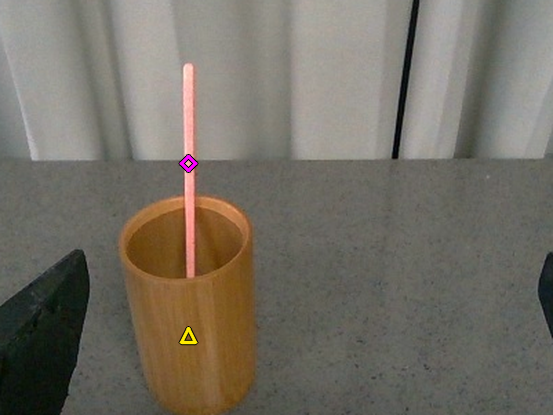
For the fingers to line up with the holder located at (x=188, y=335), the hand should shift 5.0 cm to the left.
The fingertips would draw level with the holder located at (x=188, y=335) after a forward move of 14.5 cm.
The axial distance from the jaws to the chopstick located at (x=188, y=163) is 22.7 cm.
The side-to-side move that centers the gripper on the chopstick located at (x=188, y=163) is 5.5 cm to the left.
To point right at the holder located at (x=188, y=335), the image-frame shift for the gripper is down.
